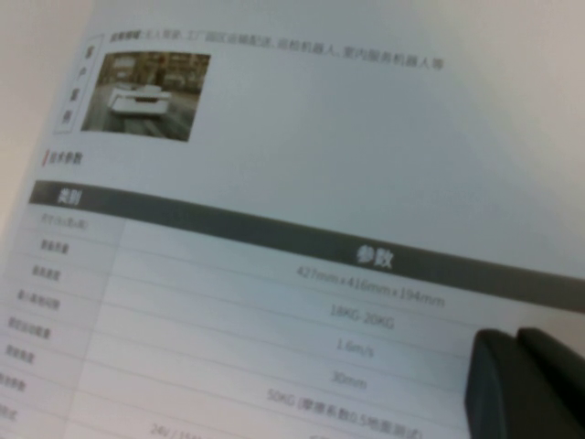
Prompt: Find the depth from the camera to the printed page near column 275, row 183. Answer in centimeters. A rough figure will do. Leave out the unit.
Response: 16

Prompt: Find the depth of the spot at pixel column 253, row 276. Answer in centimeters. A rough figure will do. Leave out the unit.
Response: 15

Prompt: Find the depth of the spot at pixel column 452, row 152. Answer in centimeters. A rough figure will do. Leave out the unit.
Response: 15

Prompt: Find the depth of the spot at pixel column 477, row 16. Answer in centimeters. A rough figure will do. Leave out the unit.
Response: 15

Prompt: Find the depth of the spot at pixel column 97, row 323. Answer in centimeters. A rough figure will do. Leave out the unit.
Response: 16

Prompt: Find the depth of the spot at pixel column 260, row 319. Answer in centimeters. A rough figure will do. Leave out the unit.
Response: 15

